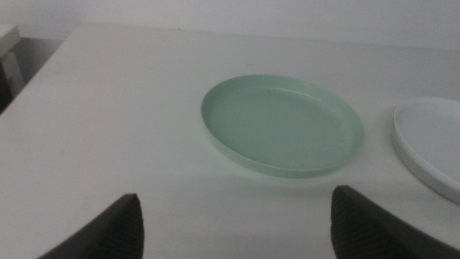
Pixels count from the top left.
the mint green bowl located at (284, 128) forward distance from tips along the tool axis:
25.0 centimeters
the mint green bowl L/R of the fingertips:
right
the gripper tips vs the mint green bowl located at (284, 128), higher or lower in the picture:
lower
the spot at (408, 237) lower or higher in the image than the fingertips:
lower
